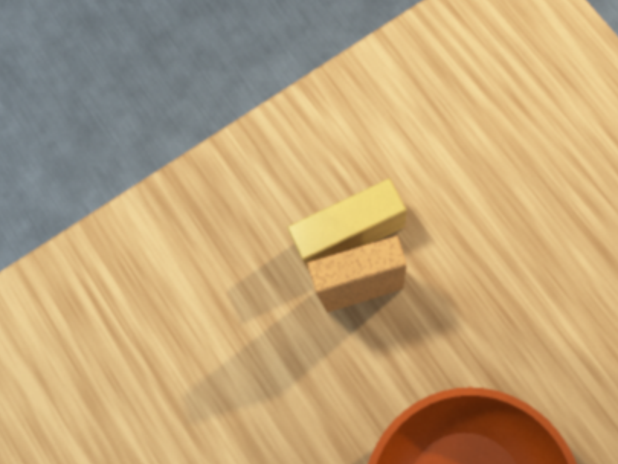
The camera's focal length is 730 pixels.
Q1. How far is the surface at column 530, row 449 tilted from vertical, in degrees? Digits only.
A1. 44

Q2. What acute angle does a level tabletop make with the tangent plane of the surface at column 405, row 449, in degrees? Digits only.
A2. 45

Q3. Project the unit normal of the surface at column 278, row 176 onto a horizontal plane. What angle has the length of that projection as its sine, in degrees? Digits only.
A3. 0

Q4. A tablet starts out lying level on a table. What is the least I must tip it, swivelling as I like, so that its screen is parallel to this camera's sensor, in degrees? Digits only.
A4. 15

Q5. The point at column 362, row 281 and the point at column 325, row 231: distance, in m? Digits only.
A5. 0.04

